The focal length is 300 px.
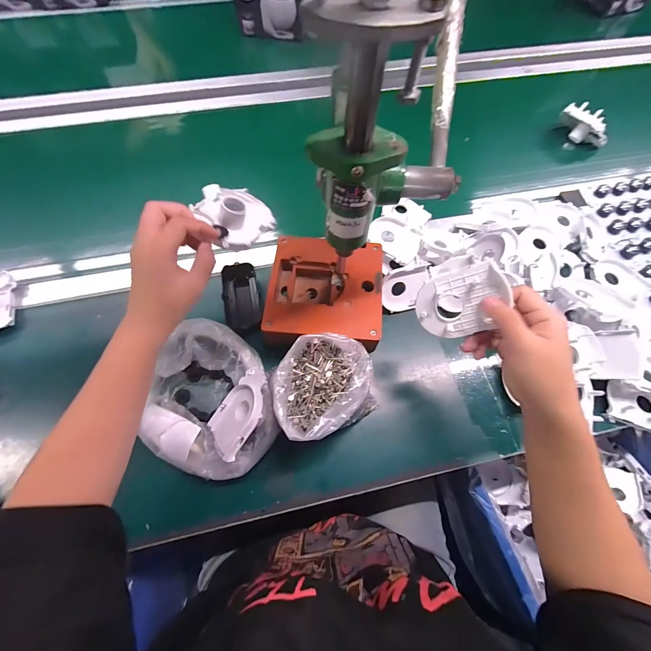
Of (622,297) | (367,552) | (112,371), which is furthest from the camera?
(622,297)

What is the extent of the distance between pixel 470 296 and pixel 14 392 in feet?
1.963

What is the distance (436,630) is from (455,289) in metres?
0.260

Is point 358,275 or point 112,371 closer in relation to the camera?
point 112,371

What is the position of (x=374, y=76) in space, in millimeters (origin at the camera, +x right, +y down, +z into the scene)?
(29, -147, 178)

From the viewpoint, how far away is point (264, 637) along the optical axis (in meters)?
0.201

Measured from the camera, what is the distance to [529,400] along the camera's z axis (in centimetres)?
26.9

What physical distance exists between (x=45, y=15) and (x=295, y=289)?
1087 millimetres

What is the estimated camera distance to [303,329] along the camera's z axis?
1.274 feet

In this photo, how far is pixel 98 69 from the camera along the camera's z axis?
0.922 m

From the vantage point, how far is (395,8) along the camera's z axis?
0.154 m

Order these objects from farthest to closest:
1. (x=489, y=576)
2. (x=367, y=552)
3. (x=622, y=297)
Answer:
(x=489, y=576) > (x=622, y=297) > (x=367, y=552)

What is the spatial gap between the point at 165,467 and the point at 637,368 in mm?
599

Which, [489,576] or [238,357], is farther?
[489,576]

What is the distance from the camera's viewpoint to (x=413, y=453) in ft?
1.402

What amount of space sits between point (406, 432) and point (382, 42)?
42.6 centimetres

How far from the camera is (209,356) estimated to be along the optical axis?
39.5cm

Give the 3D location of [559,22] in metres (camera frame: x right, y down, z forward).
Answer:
(0.713, -0.923, 0.916)

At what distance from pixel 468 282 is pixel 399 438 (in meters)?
0.263

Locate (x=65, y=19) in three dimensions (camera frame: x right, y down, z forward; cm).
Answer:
(-70.6, -83.0, 81.5)

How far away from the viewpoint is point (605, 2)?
812 millimetres

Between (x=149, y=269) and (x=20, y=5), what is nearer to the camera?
(x=149, y=269)

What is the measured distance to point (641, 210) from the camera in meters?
0.532
